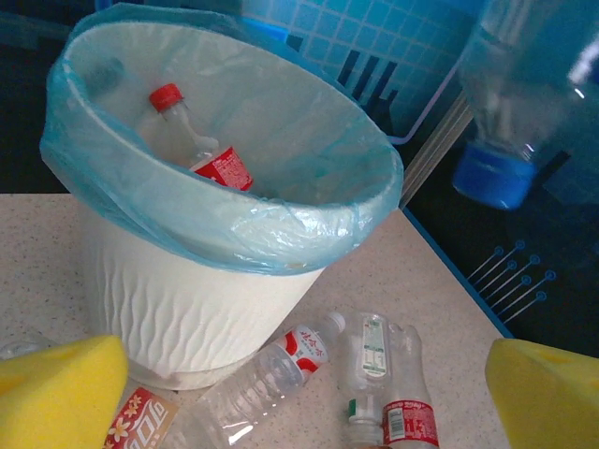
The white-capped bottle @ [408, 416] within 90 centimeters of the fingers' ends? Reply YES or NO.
YES
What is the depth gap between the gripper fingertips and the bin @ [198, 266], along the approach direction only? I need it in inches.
4.9 inches
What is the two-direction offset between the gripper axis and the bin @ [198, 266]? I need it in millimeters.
Left: 67 millimeters and down: 56 millimeters
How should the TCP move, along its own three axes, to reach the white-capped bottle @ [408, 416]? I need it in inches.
Right: 4.8 inches, down: 12.5 inches and forward: 8.2 inches
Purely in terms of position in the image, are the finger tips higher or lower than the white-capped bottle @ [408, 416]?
Higher
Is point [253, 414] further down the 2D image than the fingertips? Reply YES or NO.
YES
